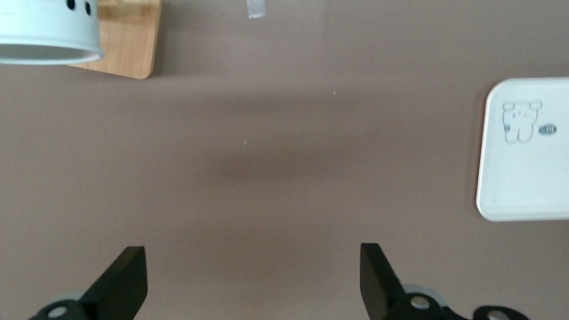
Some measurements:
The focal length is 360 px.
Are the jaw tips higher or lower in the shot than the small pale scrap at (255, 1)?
lower

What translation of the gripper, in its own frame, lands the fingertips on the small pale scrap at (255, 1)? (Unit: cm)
2.2 left, 18.7 up, 34.4 forward

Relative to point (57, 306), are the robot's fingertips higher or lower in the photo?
higher

